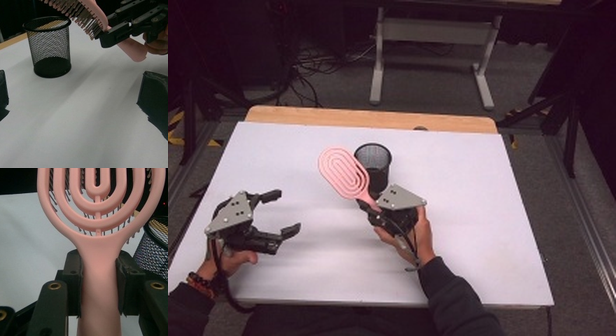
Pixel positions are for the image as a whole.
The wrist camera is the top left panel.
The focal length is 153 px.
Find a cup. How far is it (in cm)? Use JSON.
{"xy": [50, 45], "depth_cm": 27.2}
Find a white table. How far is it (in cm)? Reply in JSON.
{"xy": [72, 118], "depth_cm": 22.3}
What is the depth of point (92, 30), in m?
0.200
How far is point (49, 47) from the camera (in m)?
0.275
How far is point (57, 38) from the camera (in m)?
0.269
